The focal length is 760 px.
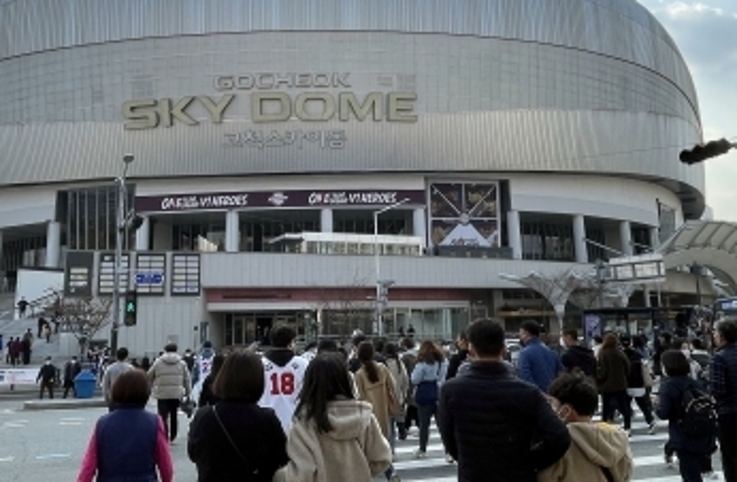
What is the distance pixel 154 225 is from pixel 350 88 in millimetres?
19422

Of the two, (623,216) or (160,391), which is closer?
(160,391)

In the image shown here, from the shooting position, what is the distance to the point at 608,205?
62207 millimetres

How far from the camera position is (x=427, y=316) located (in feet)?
165

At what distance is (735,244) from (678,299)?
17049 mm

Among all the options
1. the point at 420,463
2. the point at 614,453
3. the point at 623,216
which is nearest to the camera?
the point at 614,453

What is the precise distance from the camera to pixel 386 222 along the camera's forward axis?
197ft

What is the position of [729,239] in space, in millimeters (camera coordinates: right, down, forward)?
(21656, -232, 46523)

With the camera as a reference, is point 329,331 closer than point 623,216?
Yes

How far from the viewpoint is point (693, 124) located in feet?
241

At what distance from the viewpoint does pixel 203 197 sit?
56.0 m

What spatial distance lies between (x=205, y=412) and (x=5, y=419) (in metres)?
17.7

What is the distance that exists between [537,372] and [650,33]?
66827mm

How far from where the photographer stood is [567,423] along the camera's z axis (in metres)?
4.43

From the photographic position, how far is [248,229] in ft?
205

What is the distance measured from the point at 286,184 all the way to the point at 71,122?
17.5m

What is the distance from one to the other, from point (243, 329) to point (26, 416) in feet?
94.0

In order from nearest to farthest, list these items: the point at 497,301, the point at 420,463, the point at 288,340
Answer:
1. the point at 288,340
2. the point at 420,463
3. the point at 497,301

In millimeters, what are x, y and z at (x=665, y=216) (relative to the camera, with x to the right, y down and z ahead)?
(25960, -2365, 67338)

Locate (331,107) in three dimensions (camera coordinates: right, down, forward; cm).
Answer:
(-279, -1002, 5558)

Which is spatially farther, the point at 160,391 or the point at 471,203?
the point at 471,203

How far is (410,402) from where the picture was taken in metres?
13.6

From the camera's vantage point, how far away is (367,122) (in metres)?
55.9
